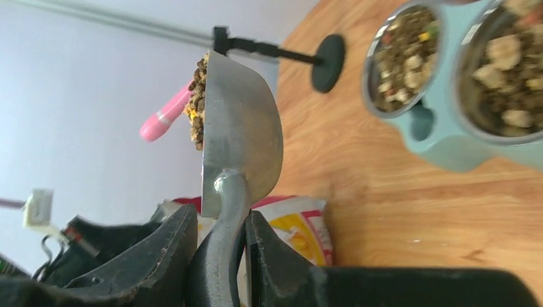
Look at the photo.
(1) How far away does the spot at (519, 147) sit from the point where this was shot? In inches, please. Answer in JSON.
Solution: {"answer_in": 11.1}
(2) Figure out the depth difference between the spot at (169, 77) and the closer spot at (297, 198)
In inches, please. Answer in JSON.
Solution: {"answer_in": 13.8}
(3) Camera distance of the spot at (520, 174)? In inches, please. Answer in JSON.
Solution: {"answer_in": 13.0}
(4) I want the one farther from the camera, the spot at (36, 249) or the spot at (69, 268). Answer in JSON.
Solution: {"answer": "spot at (36, 249)"}
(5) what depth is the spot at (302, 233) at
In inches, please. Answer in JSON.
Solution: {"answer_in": 20.4}
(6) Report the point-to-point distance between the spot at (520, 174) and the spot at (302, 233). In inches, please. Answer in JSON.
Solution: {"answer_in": 10.7}
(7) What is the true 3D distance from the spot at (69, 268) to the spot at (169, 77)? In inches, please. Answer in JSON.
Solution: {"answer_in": 24.9}
